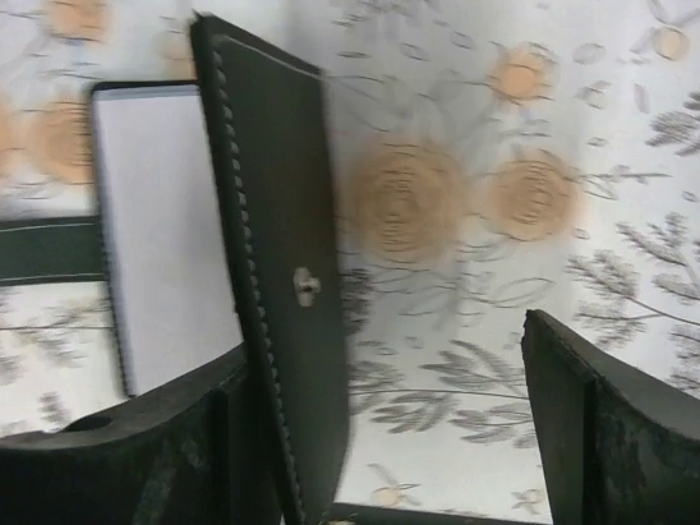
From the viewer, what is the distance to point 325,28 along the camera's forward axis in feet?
0.564

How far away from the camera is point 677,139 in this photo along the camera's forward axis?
0.164 metres

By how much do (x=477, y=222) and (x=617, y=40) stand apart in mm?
72

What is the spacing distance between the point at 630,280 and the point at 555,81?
0.228ft

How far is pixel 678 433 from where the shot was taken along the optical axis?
64 millimetres

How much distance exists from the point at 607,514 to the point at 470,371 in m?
0.102

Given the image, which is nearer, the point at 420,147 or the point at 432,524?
the point at 420,147

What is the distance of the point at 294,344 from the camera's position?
0.121 m

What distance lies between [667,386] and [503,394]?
0.100 meters

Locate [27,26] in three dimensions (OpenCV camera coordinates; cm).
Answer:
(-9.9, -7.3, 18.3)

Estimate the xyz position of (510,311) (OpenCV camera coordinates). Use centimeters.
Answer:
(5.4, 1.6, 18.0)

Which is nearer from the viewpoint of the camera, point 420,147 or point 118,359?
point 420,147

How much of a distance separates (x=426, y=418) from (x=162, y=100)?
5.32 inches

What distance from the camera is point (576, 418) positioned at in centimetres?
9.9

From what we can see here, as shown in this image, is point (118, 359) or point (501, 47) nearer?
point (501, 47)

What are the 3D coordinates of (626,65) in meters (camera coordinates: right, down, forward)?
(0.086, -0.062, 0.162)

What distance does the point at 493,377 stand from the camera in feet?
0.604

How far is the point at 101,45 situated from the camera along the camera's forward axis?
0.594ft

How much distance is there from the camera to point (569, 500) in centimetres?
10.5

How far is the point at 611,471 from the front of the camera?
8.1 centimetres

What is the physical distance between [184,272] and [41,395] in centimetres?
6.8
